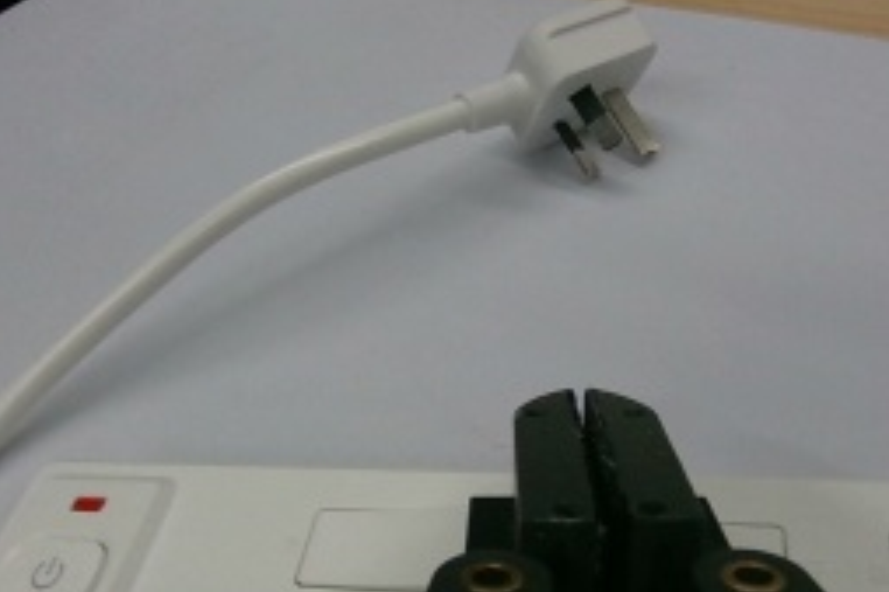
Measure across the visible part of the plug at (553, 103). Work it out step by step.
Real size ~ 4.6 cm
Endpoints: (482, 129), (640, 72)
Size in the image = sqrt((640 - 482)**2 + (129 - 72)**2) = 168 px
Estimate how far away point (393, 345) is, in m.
0.18
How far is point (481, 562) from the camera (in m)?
0.07
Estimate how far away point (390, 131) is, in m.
0.18
